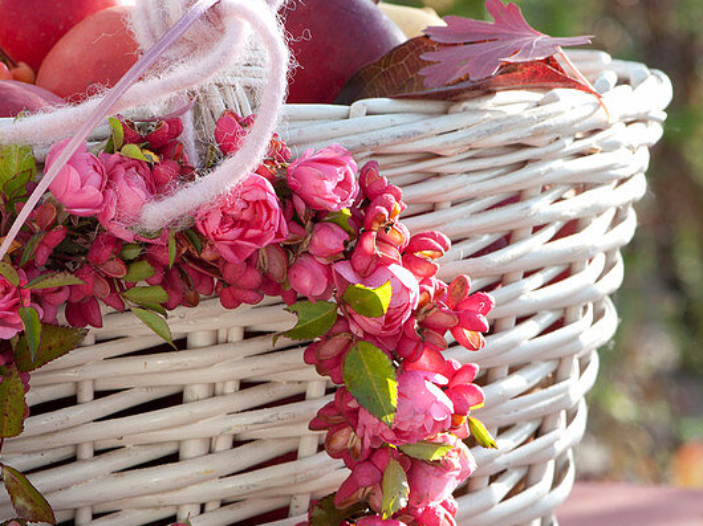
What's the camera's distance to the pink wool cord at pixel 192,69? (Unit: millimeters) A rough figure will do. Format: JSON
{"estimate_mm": 691}
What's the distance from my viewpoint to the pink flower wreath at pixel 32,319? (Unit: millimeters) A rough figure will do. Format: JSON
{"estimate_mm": 673}
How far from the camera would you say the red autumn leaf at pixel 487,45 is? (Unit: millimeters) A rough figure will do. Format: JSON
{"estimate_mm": 747}
